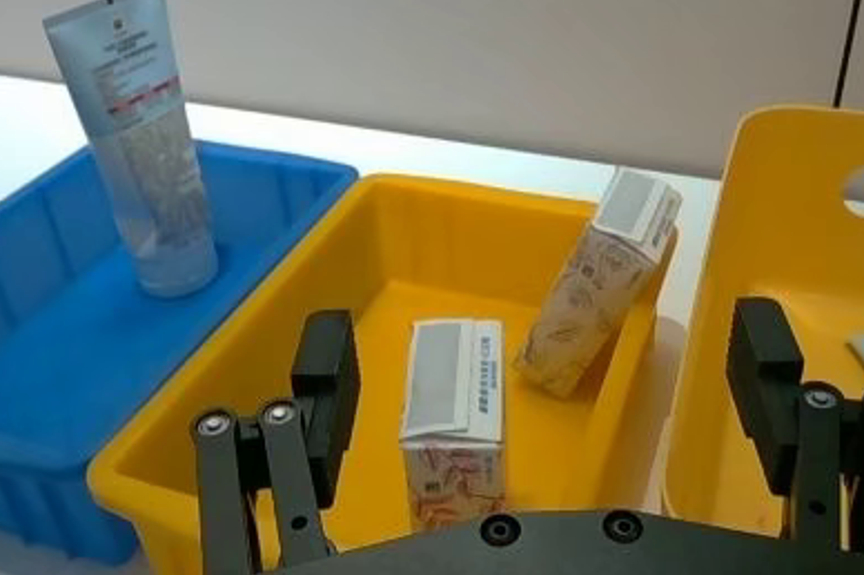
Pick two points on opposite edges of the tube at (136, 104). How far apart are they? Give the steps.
Real span: about 15.8 cm
Endpoints: (102, 1), (197, 288)
Apparent span = sqrt((197 - 102)^2 + (288 - 1)^2) = 302 px
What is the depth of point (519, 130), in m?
0.62
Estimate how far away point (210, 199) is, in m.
0.52
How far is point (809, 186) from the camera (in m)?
0.45
